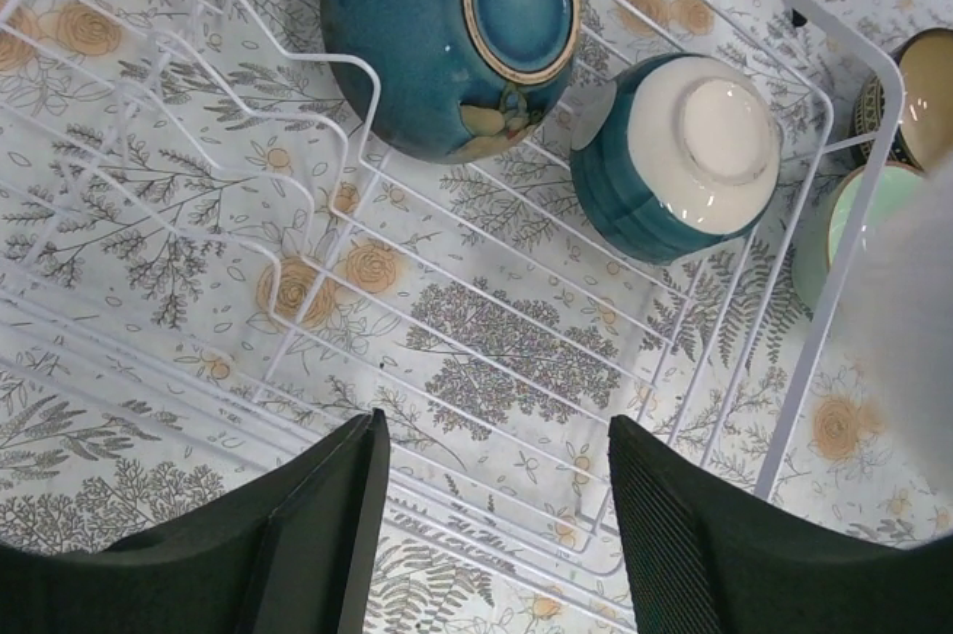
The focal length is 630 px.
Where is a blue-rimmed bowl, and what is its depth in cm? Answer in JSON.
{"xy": [674, 146], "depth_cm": 30.1}
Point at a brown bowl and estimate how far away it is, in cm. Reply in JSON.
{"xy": [952, 80], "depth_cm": 42.6}
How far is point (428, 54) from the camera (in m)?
0.248
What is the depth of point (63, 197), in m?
0.293
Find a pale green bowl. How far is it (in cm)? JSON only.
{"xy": [819, 233], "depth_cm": 37.1}
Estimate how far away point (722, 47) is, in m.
0.426
